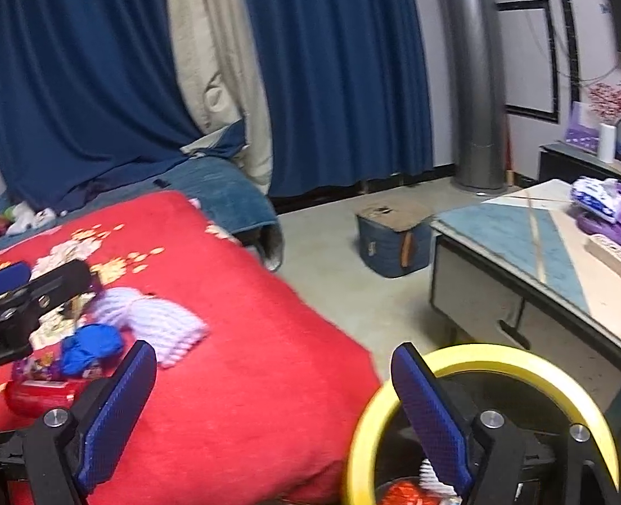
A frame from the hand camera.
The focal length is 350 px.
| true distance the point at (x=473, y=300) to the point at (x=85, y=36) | 2.02m |
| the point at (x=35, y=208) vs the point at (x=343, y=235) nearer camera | The point at (x=35, y=208) |
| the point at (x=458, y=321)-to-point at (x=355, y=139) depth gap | 1.18m |
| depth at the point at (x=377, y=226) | 1.32m |
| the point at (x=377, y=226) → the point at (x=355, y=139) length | 0.93m |
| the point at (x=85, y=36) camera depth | 1.23m |
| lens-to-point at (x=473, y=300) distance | 0.77m |
